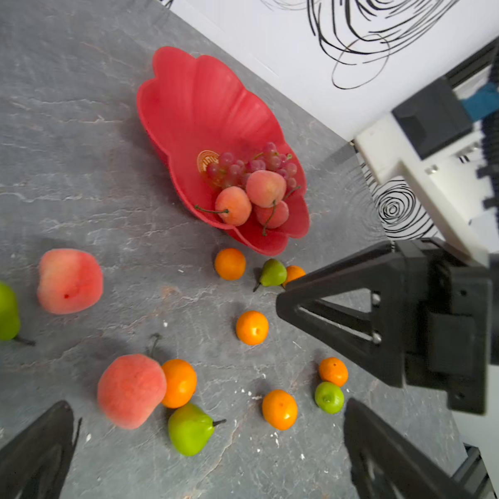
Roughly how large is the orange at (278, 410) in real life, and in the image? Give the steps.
Physical size: about 3.1 cm
Edge pixels: (268, 421), (292, 397)
Size in pixels = sqrt((292 - 268)^2 + (421 - 397)^2) = 34 px
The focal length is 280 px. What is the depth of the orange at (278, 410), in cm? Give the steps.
Depth = focal length * physical size / size in pixels = 280 * 3.1 / 34 = 25.5 cm
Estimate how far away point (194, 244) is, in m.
0.300
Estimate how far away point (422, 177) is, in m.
0.144
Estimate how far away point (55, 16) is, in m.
0.293
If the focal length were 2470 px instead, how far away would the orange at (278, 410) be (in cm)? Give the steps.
Depth = focal length * physical size / size in pixels = 2470 * 3.1 / 34 = 225.2 cm
